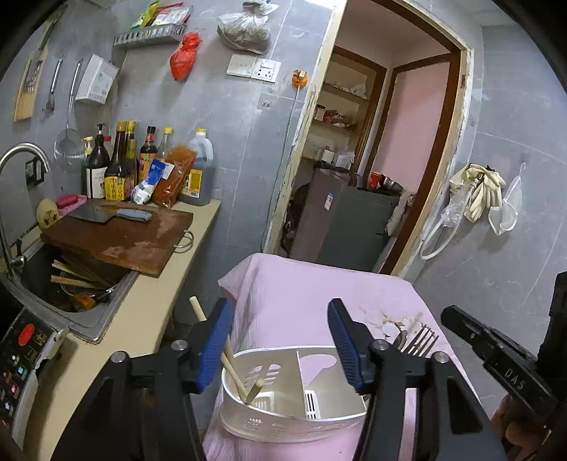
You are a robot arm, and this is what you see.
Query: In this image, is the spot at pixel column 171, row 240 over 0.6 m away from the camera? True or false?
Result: false
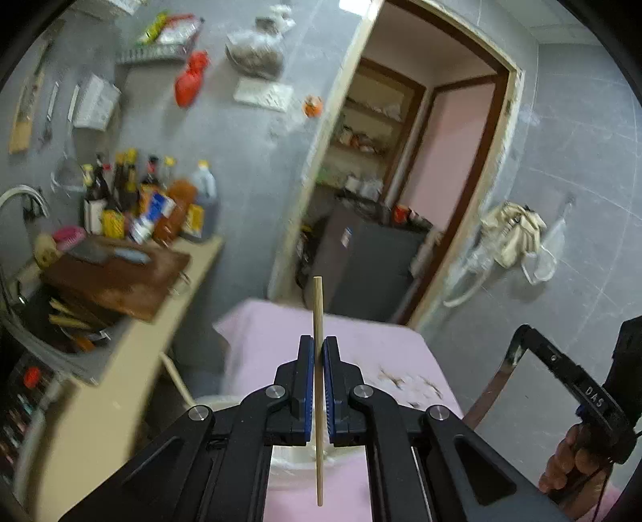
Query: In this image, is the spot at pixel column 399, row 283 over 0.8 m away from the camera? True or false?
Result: true
